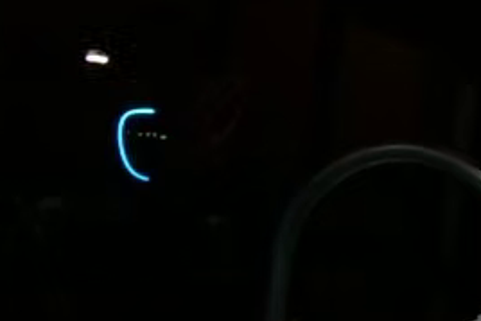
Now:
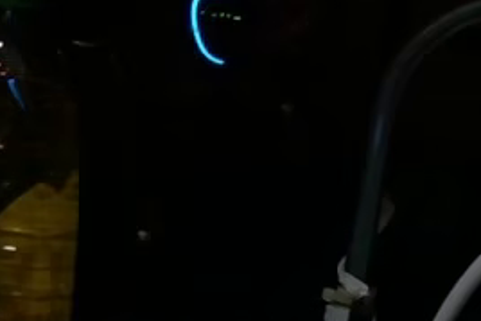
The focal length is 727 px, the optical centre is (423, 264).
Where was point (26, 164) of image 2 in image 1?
out of view
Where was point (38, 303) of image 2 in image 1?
out of view
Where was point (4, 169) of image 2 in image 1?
out of view
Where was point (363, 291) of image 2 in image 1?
out of view
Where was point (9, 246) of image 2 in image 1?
out of view
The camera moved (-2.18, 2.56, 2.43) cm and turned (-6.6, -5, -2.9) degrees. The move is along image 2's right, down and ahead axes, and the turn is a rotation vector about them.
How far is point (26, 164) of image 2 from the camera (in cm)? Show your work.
Same point in image 1: out of view, so can't triangulate
Depth ≈ 39.7 cm
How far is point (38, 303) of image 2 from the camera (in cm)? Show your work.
Same point in image 1: out of view, so can't triangulate
Depth ≈ 41.6 cm
